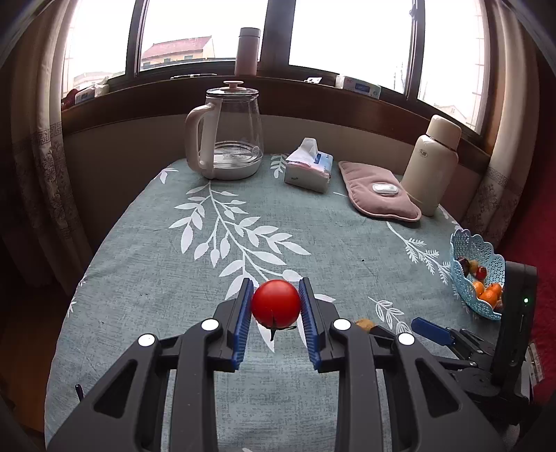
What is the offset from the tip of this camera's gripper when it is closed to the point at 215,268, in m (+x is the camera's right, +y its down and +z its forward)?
(-0.075, 0.014, 0.127)

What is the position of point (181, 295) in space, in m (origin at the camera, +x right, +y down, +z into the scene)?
(-0.107, 0.074, 0.219)

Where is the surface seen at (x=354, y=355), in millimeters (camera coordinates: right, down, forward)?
(26, 42, 60)

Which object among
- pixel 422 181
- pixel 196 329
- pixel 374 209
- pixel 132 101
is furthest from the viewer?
pixel 132 101

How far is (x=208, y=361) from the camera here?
62 millimetres

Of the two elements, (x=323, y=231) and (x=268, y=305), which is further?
(x=323, y=231)

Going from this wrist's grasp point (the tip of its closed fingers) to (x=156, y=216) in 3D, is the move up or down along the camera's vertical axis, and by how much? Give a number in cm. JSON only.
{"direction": "up", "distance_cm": 5.5}

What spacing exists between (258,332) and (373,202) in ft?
1.076

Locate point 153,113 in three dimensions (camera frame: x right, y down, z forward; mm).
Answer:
(-381, -361, 514)

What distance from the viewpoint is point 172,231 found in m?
0.289

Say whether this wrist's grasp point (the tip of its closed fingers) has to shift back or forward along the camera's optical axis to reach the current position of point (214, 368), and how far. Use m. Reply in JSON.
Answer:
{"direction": "back", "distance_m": 0.067}

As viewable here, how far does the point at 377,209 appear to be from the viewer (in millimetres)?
387

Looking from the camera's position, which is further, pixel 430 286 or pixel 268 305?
pixel 430 286

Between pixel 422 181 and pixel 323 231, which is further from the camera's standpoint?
pixel 422 181

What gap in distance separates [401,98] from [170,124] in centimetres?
83.7

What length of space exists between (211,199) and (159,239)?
0.413 feet

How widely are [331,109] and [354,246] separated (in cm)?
44.5

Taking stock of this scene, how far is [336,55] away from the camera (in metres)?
0.556

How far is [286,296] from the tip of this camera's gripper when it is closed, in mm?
27

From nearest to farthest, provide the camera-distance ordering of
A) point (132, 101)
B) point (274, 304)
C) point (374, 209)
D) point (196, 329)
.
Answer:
1. point (196, 329)
2. point (274, 304)
3. point (374, 209)
4. point (132, 101)

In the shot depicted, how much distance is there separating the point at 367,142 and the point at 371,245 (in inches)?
17.40

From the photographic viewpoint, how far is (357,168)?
498 mm

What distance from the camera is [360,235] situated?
1.125ft

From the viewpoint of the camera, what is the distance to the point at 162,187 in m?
0.371

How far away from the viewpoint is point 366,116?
0.557 meters

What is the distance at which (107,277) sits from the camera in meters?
0.206

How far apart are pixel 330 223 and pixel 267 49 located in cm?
63.6
